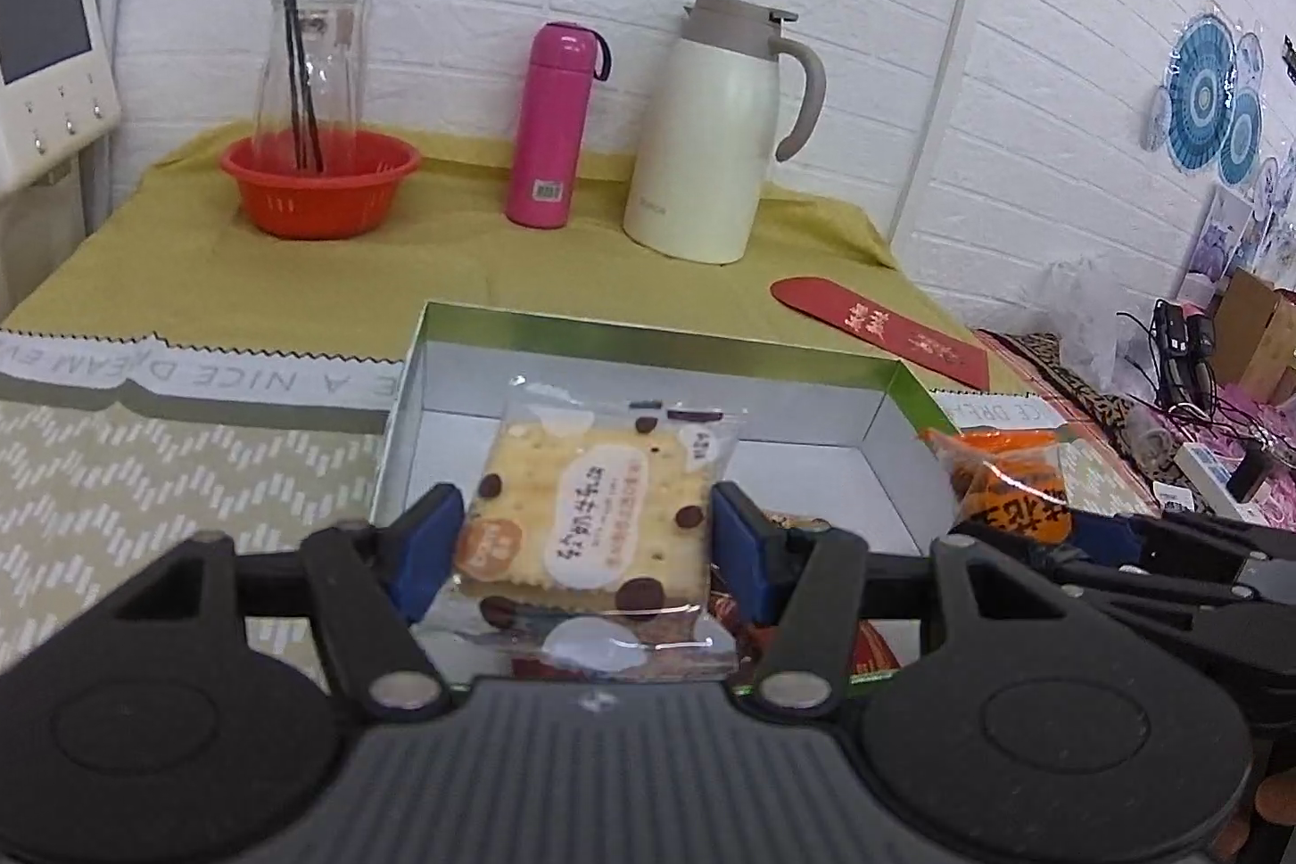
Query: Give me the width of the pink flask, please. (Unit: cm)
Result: 6.4 cm
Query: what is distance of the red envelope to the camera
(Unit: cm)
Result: 58.9 cm
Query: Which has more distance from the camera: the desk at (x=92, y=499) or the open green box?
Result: The open green box
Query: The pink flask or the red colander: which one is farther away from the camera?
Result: The pink flask
